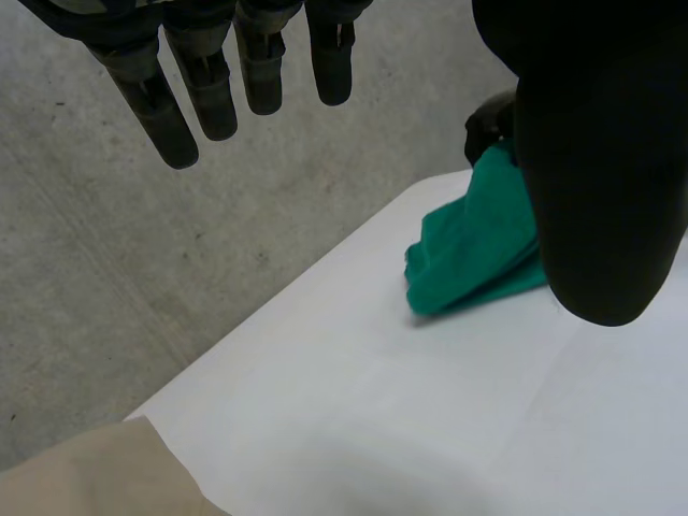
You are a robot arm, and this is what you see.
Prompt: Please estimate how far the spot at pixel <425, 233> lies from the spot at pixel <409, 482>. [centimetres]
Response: Somewhere around 29.4 cm.

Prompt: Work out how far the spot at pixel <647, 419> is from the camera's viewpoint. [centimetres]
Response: The camera is 26.3 cm from the spot at pixel <647, 419>.

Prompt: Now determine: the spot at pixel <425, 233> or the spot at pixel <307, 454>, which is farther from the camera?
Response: The spot at pixel <425, 233> is further away.

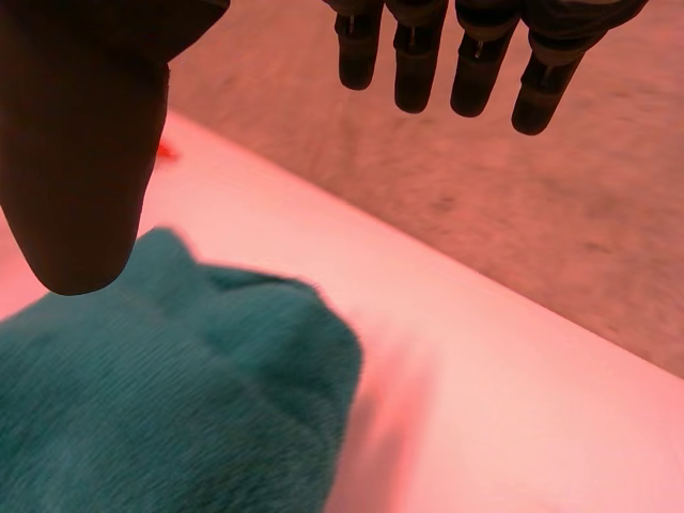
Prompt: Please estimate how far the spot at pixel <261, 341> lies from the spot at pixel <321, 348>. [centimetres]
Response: Somewhere around 3.4 cm.

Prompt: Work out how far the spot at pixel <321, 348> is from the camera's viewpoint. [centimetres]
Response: The camera is 21.7 cm from the spot at pixel <321, 348>.

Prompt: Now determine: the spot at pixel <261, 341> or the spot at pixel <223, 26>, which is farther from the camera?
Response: The spot at pixel <223, 26> is further away.

